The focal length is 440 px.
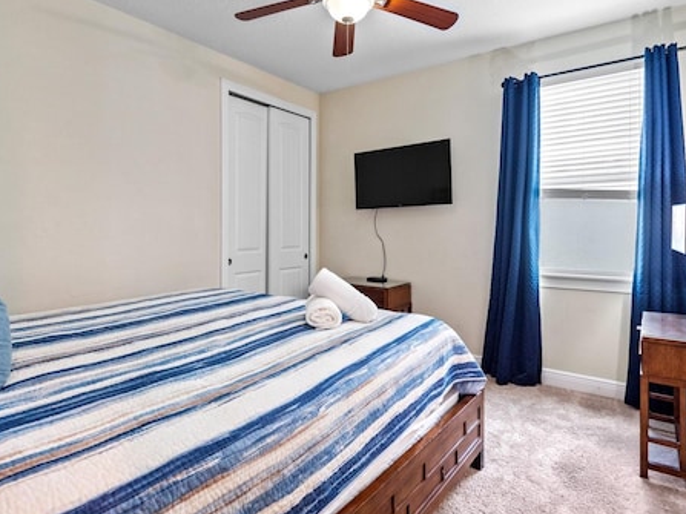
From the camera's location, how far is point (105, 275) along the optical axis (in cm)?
290

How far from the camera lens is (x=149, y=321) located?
6.96 ft

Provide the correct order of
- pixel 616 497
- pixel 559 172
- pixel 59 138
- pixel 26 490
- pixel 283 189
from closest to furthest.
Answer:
pixel 26 490 → pixel 616 497 → pixel 59 138 → pixel 559 172 → pixel 283 189

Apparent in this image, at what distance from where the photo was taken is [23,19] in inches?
95.9

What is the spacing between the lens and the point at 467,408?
6.95 feet

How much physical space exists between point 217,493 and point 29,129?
2520 mm

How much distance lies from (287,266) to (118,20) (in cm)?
247

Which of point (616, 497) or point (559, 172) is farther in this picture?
point (559, 172)

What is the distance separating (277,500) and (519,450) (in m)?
1.83

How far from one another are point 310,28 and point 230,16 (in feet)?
1.85

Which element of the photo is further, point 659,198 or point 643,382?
point 659,198

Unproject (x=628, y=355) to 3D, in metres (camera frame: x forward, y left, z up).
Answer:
(3.13, -1.94, -0.66)

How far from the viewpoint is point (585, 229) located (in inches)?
130

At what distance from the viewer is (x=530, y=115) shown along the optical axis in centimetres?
332

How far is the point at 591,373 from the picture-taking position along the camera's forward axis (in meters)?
3.30

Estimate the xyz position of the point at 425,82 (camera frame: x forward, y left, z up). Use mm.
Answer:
(3938, -743, 1589)

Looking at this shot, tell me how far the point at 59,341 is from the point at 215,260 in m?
1.91

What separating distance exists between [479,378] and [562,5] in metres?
2.41

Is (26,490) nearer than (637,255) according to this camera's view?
Yes

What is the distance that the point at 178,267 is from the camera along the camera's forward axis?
3359 millimetres

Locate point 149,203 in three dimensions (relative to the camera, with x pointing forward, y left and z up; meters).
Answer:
(3.14, 1.40, 0.39)

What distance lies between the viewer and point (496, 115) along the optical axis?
3.59 meters

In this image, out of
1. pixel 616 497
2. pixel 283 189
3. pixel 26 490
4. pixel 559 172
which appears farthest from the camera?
pixel 283 189
